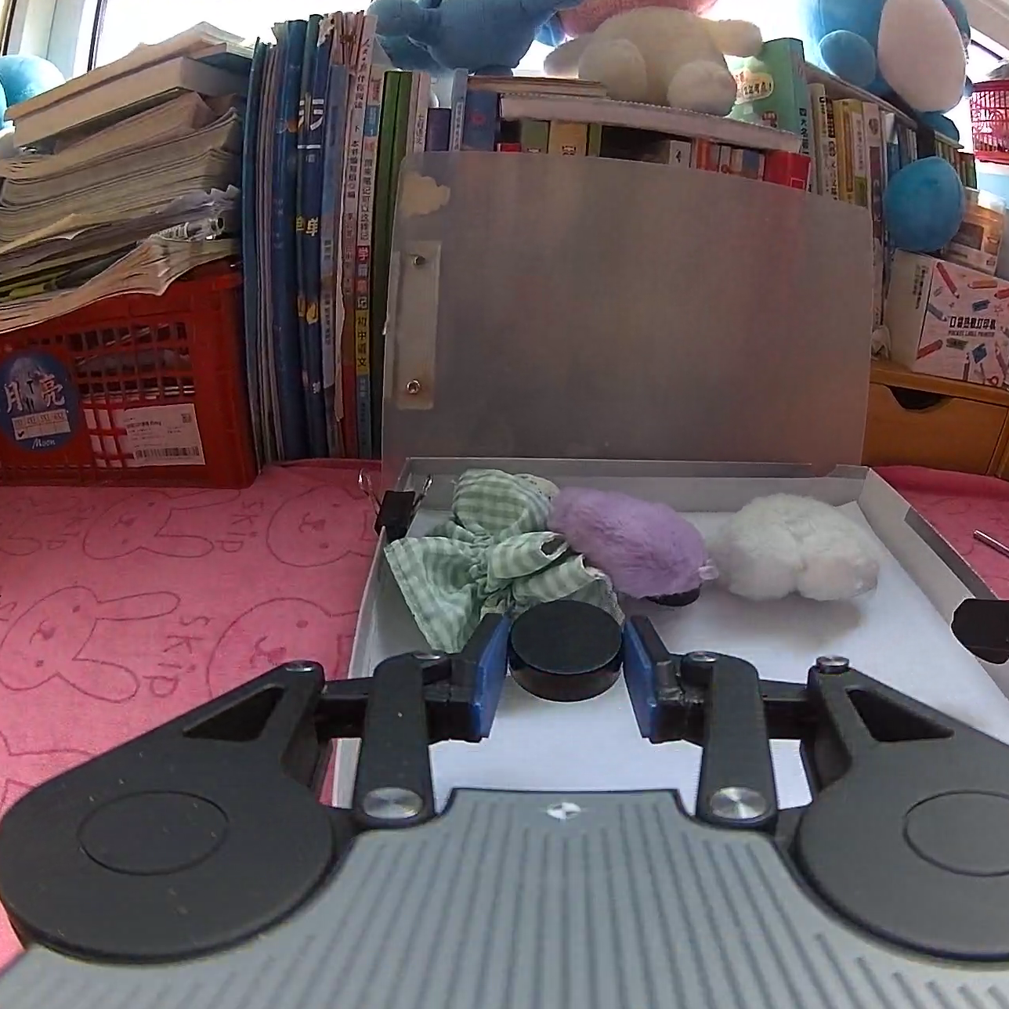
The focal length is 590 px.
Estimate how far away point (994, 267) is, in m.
0.375
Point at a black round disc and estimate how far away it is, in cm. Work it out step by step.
Pixel: (565, 651)
Edge pixels: (511, 651), (620, 651)
Size in pixels = 620 - 511 = 109 px
Real size: about 2.6 cm
Distance from the camera = focal length * real size / size in pixels = 590 * 2.6 / 109 = 14.1 cm
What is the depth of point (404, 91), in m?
0.288
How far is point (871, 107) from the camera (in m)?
0.353
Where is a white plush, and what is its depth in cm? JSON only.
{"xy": [795, 557], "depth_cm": 26.1}
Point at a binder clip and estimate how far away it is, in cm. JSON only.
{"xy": [399, 506], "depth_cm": 27.3}
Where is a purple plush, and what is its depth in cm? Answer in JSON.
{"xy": [631, 541], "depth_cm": 22.4}
